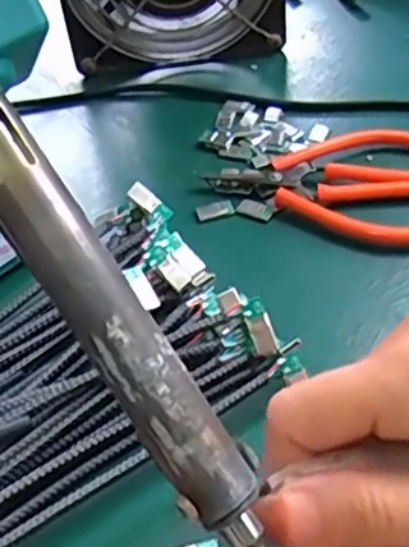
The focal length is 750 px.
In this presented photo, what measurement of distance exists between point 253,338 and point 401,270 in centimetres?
7.3

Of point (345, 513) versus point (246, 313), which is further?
point (246, 313)

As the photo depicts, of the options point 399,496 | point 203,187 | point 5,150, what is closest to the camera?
point 5,150

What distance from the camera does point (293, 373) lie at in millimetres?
260

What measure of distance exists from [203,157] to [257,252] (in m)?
0.068

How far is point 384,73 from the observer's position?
0.427 metres

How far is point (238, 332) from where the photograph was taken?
269 millimetres

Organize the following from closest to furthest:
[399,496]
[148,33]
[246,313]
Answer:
[399,496], [246,313], [148,33]

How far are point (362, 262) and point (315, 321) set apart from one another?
0.113 ft

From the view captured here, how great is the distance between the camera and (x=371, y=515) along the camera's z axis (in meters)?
0.182

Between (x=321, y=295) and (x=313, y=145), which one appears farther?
(x=313, y=145)

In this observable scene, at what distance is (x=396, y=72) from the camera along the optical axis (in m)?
0.420

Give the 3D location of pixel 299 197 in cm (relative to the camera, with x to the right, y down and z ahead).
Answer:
(4.1, -3.2, 31.9)

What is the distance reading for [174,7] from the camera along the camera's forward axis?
0.387 meters

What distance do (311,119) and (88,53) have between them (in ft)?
0.421

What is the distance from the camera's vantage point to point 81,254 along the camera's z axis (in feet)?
0.450

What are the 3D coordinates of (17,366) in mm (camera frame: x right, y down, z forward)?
(-62, 30, 266)

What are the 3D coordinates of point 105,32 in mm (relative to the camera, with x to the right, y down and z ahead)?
(-54, -129, 395)

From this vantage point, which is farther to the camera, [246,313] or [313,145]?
[313,145]

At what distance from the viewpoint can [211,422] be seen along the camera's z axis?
0.458 ft

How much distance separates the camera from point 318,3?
0.458 metres

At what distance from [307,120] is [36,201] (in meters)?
0.254

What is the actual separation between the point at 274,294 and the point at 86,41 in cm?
18.8
